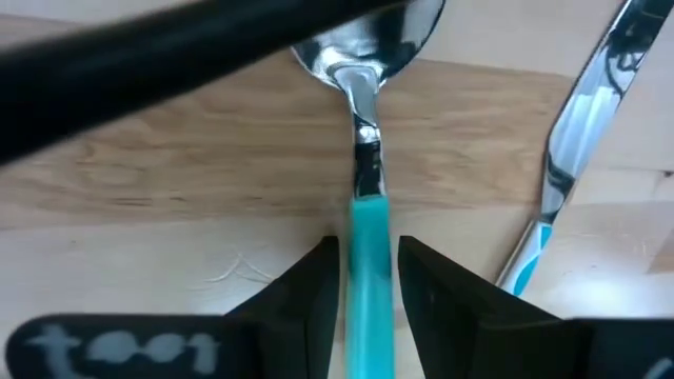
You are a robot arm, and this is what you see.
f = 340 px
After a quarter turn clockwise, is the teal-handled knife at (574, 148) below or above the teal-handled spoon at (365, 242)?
below
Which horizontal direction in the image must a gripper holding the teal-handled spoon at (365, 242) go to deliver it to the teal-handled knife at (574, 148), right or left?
right
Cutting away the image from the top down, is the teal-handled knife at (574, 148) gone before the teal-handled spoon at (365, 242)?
yes
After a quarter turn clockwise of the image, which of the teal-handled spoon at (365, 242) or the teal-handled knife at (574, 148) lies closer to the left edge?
the teal-handled spoon
